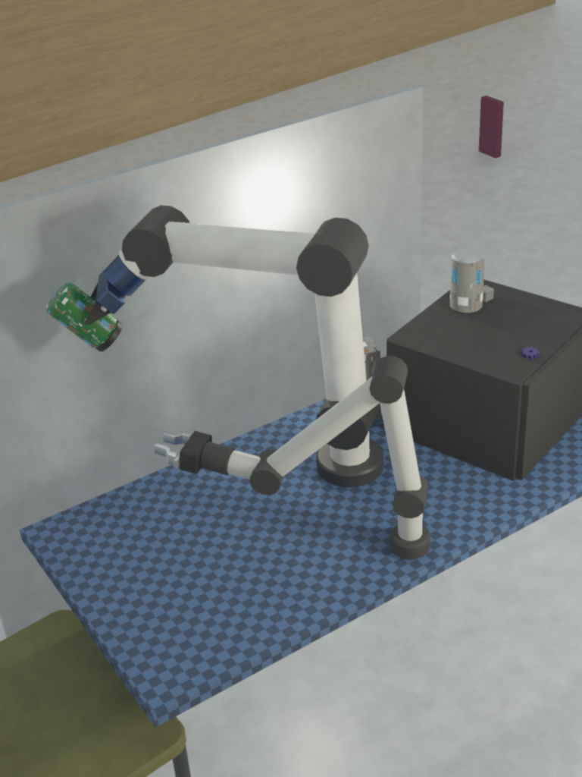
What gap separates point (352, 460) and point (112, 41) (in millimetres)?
3791

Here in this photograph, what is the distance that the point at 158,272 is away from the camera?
213.1 centimetres

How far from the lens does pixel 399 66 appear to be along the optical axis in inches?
251.63

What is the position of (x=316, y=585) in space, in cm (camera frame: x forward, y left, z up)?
(194.3, -4.5, -34.7)

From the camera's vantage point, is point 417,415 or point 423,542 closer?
point 423,542

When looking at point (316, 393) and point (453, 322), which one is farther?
point (316, 393)

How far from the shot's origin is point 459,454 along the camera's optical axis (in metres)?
2.212

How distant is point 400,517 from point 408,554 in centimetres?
7.0

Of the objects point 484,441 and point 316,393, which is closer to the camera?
point 484,441

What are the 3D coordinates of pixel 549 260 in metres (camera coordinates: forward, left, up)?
(4.292, -1.009, 0.498)

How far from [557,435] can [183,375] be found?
2.927ft

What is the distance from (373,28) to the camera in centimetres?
637.0

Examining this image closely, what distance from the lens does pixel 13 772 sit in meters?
1.874

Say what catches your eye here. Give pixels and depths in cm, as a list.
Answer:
- cube (487, 294): 228.8 cm
- jar (76, 314): 217.2 cm

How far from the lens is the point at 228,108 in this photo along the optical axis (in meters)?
5.941

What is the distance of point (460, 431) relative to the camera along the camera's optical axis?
2180mm

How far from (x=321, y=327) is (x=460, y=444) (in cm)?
40.1

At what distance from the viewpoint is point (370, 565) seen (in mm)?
1977
